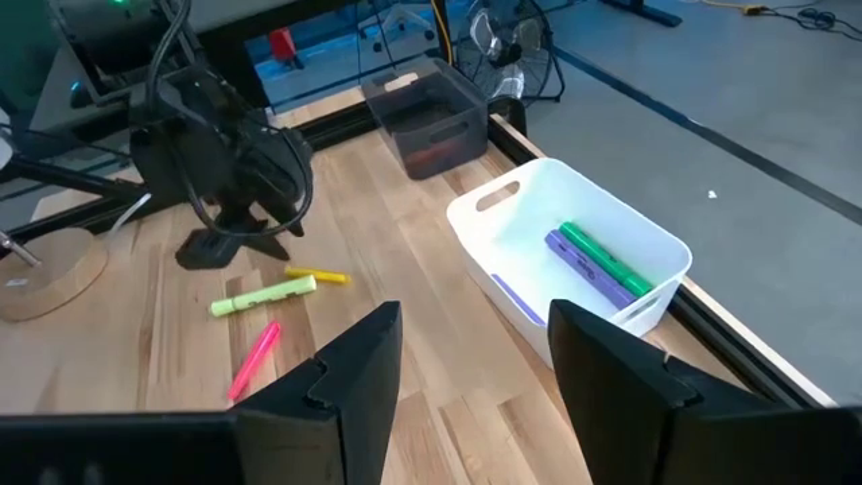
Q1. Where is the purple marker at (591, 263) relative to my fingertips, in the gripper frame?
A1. 0.140 meters to the right / 0.116 meters down / 0.300 meters forward.

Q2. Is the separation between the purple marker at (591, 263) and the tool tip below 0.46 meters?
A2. Yes.

